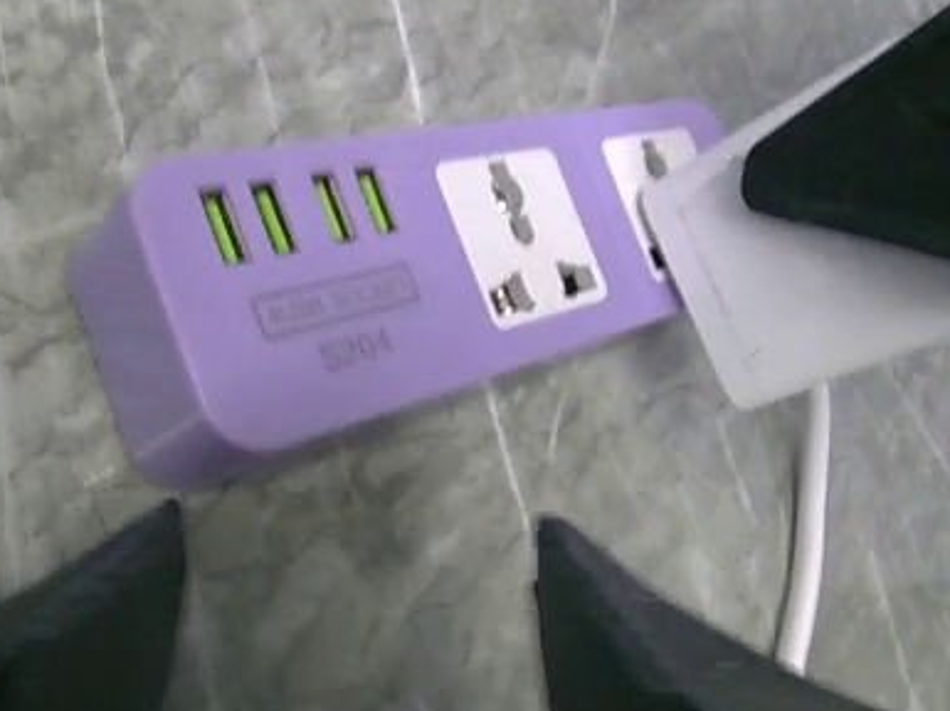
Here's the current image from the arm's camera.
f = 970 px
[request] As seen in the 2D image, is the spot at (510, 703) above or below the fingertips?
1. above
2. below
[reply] 2.
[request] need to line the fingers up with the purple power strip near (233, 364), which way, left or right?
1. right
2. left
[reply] 2.
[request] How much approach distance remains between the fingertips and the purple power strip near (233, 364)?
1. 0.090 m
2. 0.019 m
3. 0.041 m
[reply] 2.
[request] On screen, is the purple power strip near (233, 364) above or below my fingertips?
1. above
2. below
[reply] 1.
